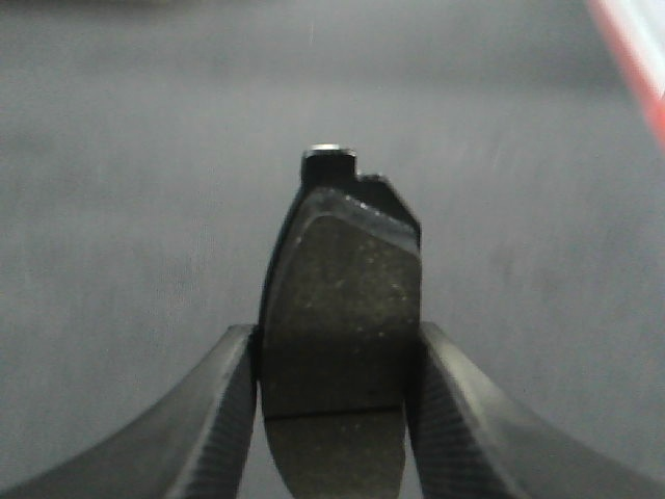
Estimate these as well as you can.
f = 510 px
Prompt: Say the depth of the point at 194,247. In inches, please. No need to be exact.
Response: Around 19 in

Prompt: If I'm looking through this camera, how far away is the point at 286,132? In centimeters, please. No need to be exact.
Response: Around 60 cm

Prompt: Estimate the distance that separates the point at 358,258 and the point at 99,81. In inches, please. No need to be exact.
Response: Around 27 in

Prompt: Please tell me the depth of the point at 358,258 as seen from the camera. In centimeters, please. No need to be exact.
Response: Around 12 cm

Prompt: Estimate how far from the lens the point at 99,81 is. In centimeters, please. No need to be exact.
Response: Around 70 cm

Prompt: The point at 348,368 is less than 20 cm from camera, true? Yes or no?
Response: Yes

